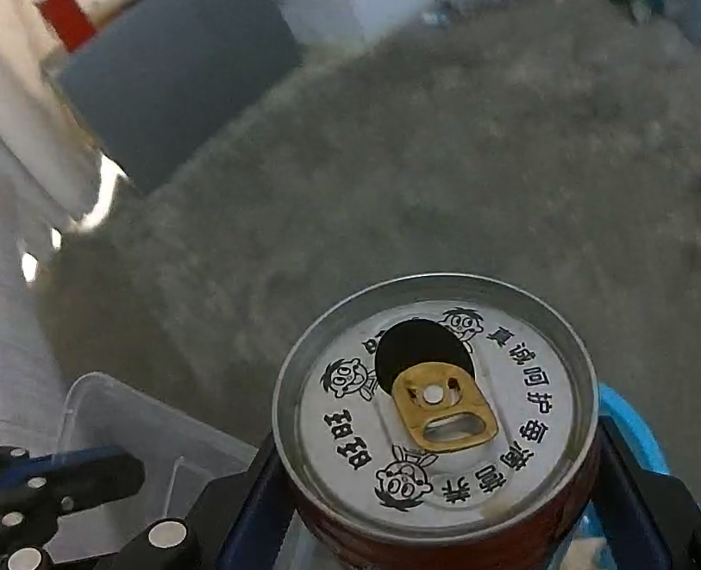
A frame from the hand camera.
In this picture, how far from the camera is the red drink can at (436, 422)? Measure in cm. Reply in plain English.
Somewhere near 9.3 centimetres.
If you measured from the camera, would the spot at (633, 510) or the spot at (59, 507) be closer? Reply in plain English.
The spot at (633, 510) is closer to the camera.
What's the camera's distance to the grey cabinet at (178, 68)? Measure in cm. Reply in plain English.
It's about 102.3 centimetres away.
How far is it from the red drink can at (436, 422) over to the grey cabinet at (178, 68)? Measure in cm. Reply in plain English.
They're about 111.7 centimetres apart.
Figure out the depth difference between the spot at (555, 261) and the closer spot at (375, 504)
Measure in cm. Reply in plain English.
Roughly 53.6 centimetres farther from the camera.
I'd like to know which is nearer the camera: the spot at (183, 220) or the spot at (647, 500). Reply in plain English.
The spot at (647, 500) sits closer.
